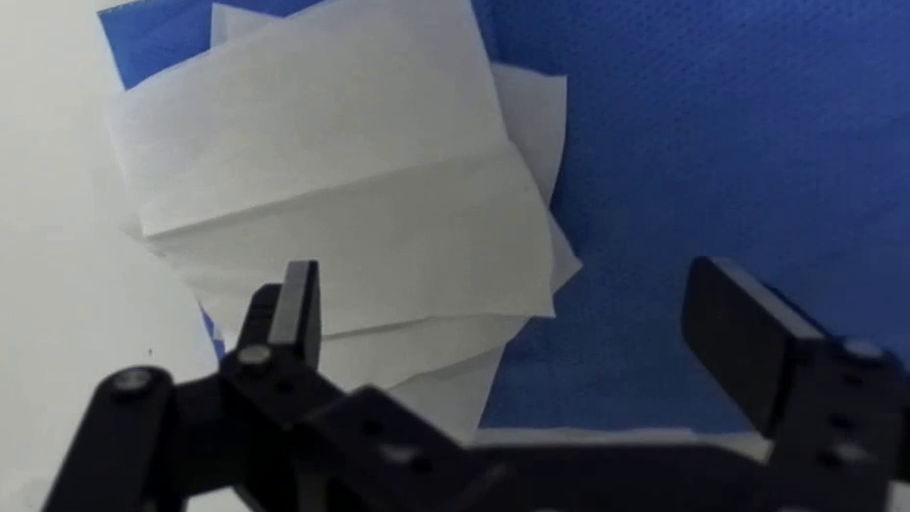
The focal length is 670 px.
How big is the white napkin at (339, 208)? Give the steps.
Real span ≈ 15.3 cm
Edges: (275, 24), (380, 325)
Span in the image = √((380 - 275)² + (325 - 24)²) = 319 px
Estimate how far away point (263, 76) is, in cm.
28.8
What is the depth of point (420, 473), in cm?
8.3
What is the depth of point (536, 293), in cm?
28.8
